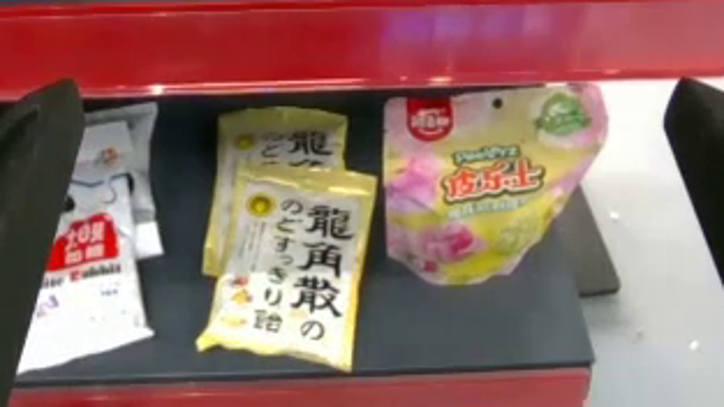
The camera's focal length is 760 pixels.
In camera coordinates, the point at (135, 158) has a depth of 28.2 inches.
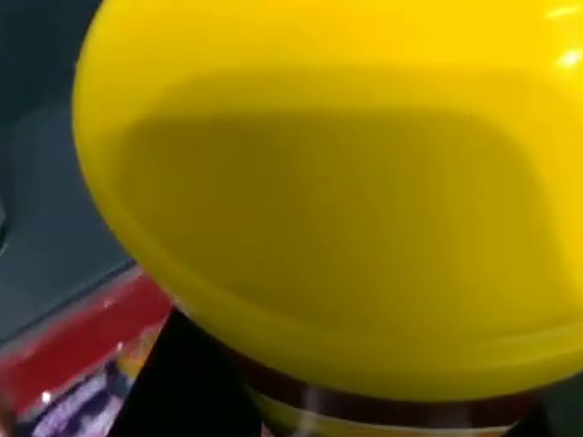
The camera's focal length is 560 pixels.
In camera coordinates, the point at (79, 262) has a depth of 12.9 inches.
